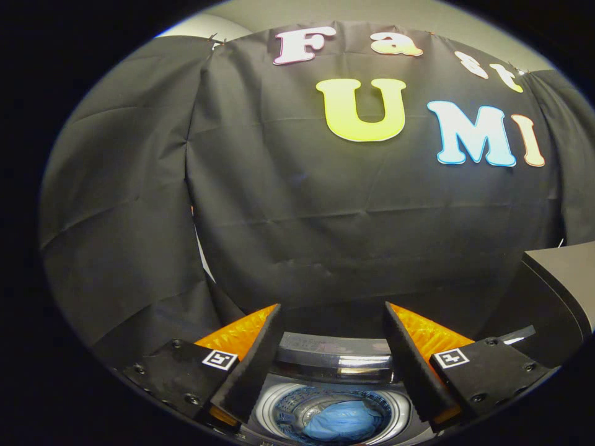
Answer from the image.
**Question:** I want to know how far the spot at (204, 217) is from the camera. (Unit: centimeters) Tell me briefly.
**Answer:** Close to 62.9 cm.

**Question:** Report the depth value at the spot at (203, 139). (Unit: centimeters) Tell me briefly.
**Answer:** About 58.6 cm.

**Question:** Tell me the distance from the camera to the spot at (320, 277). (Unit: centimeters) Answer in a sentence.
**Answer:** The camera is 69.8 cm from the spot at (320, 277).

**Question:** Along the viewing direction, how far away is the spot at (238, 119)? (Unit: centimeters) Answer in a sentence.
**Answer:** The spot at (238, 119) sits about 59.3 cm away.

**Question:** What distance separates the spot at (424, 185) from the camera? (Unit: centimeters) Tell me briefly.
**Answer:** Estimated at 58.2 cm.

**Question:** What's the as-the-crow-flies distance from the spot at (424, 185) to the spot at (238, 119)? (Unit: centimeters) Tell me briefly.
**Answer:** ~68.9 cm

